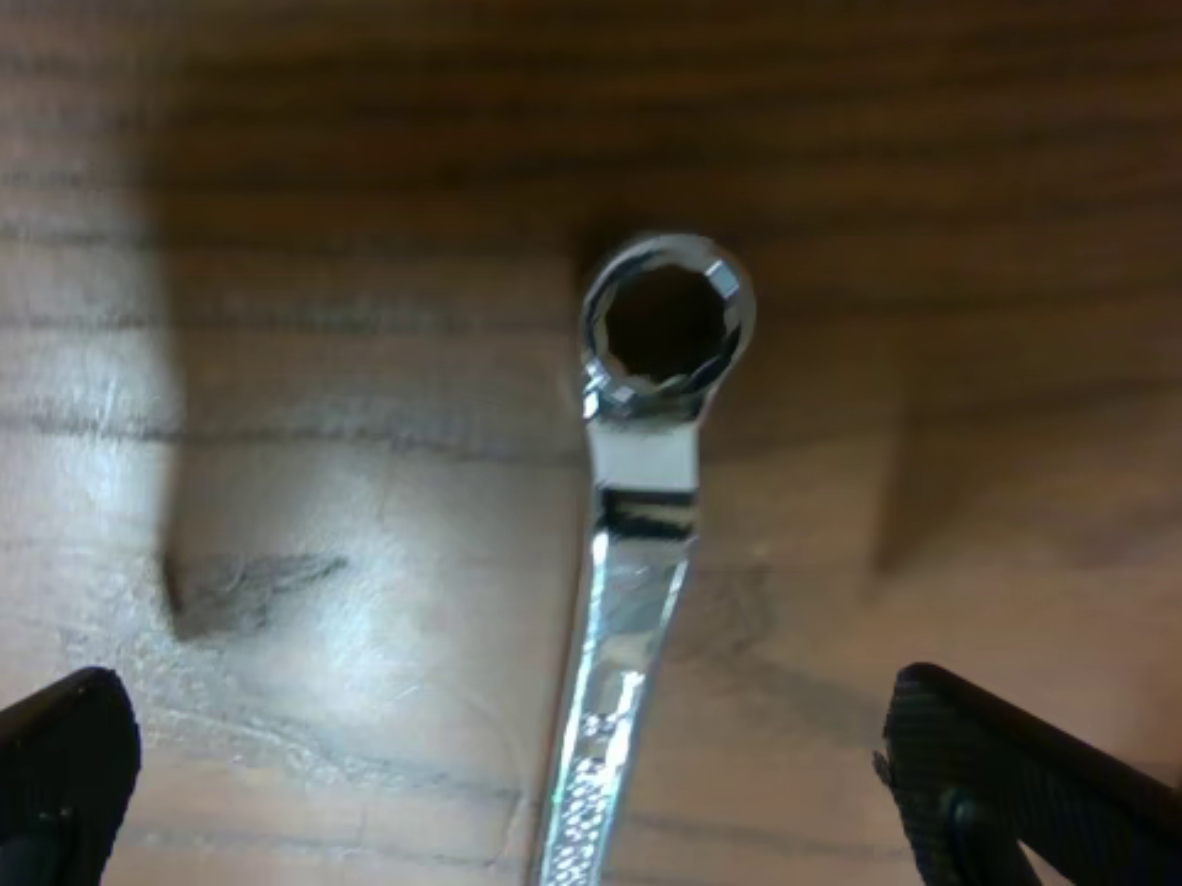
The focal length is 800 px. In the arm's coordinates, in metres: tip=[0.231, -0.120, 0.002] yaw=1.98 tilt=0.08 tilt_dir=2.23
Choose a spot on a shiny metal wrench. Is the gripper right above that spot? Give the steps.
Shiny metal wrench: pixel (668, 303)
Spot straight below the gripper: (484, 642)
Gap right in the picture ≈ 0.021 m
Gap up in the picture ≈ 0.048 m
Picture right, in the arm's axes = (cos(yaw), sin(yaw)) = (cos(1.98), sin(1.98)) = (-0.398, 0.917)
Picture up, in the arm's axes = (-sin(yaw), cos(yaw)) = (-0.917, -0.398)
Move = gap right * picture right + gap up * picture up = 0.021 * (-0.398, 0.917) + 0.048 * (-0.917, -0.398) = (-0.052, 0.000) m
Target = tip + move = (0.231, -0.120) + (-0.052, 0.000) = (0.179, -0.120) m
Length of the move = sqrt((-0.052)^2 + 0.000^2) = 0.052 m
Lined up (within 0.02 m)? 0.052 >= 0.02, so no
